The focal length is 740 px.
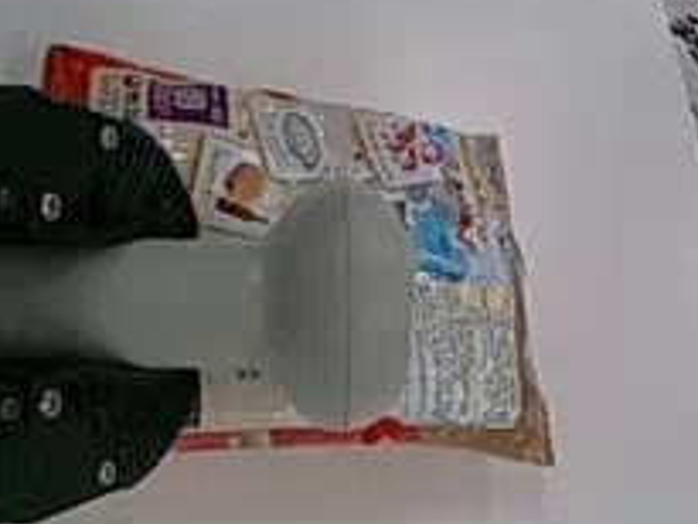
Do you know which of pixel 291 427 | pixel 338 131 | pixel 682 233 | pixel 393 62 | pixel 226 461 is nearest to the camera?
pixel 291 427

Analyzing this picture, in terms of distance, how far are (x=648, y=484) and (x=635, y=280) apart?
0.126m

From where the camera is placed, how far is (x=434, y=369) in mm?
284

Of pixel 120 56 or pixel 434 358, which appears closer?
pixel 434 358

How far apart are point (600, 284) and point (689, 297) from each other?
0.265 ft

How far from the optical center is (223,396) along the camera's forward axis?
248 millimetres

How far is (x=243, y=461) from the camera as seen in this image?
0.963 feet

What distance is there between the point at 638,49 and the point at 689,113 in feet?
0.205

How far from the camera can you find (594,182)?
461 millimetres

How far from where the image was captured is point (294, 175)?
30.4 cm

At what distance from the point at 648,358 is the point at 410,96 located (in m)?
0.207

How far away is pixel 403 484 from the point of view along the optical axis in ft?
1.050

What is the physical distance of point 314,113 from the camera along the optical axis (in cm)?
32.7

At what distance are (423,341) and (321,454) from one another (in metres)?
0.068

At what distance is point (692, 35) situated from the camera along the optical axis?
213.0 cm

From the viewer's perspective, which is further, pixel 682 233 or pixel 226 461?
pixel 682 233

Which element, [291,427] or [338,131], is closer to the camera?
[291,427]

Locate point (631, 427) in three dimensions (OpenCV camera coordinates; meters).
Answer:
(0.159, 0.093, 0.396)

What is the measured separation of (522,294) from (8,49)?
23.8 centimetres

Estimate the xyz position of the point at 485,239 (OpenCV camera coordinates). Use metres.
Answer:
(0.061, -0.010, 0.326)

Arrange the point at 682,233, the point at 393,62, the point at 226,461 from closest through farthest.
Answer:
1. the point at 226,461
2. the point at 393,62
3. the point at 682,233

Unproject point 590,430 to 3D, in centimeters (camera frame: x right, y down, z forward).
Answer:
(13.0, 9.0, 38.1)

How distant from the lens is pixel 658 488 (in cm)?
38.7
